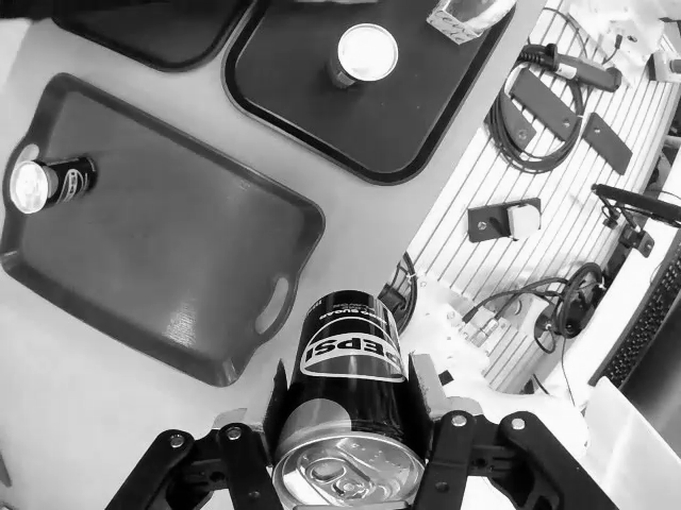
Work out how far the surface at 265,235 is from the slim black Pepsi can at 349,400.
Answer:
35.9 centimeters
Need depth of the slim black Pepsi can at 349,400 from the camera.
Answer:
11.4 centimeters
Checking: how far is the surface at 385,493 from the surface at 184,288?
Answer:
41.5 centimeters
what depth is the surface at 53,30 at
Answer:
31.9 centimeters
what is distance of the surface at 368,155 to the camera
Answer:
43.8 centimeters
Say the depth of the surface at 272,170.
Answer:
43.0 centimeters
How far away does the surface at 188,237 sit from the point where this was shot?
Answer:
44.0 centimeters
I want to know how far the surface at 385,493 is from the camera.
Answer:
10.7 centimeters
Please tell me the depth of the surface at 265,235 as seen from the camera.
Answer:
45.3 centimeters
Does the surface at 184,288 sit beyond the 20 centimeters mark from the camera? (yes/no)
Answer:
Yes
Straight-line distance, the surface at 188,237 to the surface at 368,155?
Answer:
23.5 centimeters
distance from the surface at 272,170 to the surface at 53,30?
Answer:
35.3 centimeters
